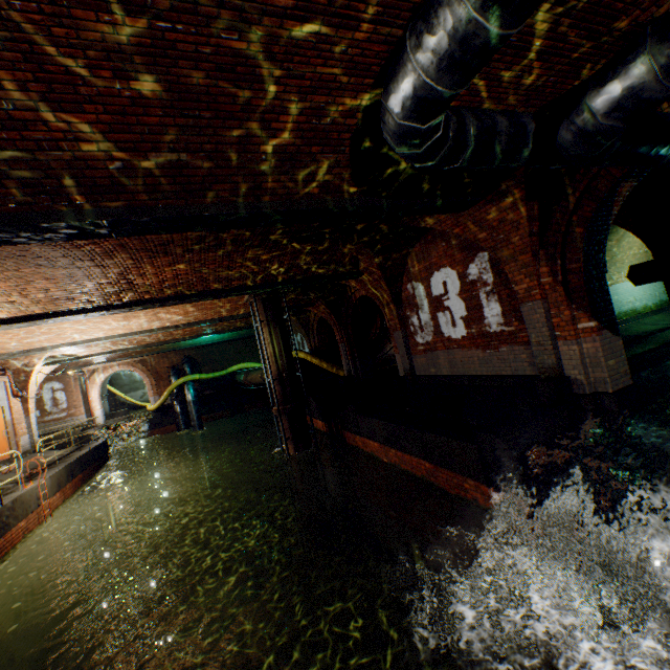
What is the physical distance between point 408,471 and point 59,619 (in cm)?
1207

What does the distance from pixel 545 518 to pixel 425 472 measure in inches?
116

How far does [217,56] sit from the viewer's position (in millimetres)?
2723

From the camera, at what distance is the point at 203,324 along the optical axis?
45.0 feet

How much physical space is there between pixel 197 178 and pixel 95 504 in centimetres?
1746

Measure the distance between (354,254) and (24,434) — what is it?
17.0 metres

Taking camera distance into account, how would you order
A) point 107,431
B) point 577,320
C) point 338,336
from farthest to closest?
1. point 107,431
2. point 338,336
3. point 577,320

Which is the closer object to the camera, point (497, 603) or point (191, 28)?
point (191, 28)

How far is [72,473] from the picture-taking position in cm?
1343

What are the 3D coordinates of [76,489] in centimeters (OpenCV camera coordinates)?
(-1051, 629, 1365)

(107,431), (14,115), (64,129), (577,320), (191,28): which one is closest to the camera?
(191,28)

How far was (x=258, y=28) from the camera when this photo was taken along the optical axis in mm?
2580

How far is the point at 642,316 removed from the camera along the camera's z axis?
52.5 feet

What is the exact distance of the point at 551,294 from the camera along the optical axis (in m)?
6.41

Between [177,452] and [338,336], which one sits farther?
[177,452]

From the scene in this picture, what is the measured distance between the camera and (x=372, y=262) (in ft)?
32.6

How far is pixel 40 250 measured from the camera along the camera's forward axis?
17.1ft

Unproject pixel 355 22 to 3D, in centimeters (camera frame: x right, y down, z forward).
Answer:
(16, -253, 271)

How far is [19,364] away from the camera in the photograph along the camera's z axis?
1469 cm

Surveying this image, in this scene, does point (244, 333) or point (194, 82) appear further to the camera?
point (244, 333)

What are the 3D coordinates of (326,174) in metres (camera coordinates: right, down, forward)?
(-0.12, -2.17, 4.53)

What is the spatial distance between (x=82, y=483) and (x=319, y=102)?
1751cm

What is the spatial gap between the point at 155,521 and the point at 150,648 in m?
9.69
